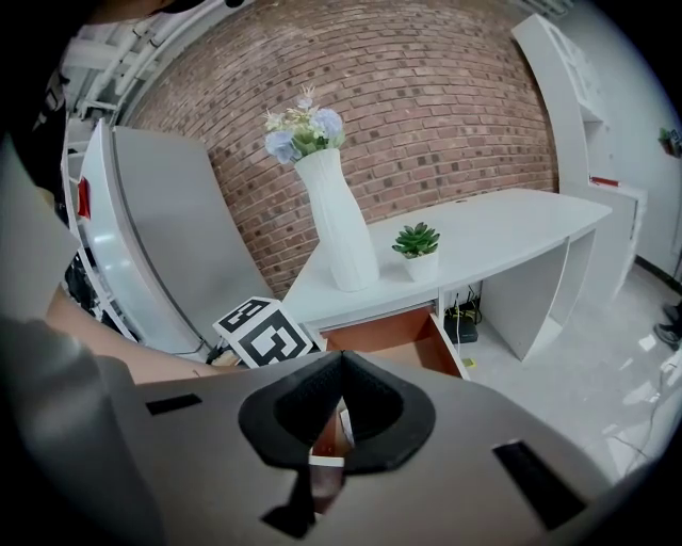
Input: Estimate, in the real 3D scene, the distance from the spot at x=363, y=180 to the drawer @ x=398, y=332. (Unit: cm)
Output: approx. 67.7cm
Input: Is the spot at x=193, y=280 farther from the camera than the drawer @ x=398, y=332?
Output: yes
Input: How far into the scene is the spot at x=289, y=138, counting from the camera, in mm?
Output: approx. 178mm
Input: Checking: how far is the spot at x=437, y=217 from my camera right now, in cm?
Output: approx. 55.4cm
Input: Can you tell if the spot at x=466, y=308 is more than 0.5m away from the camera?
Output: yes
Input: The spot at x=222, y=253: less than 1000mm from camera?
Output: yes
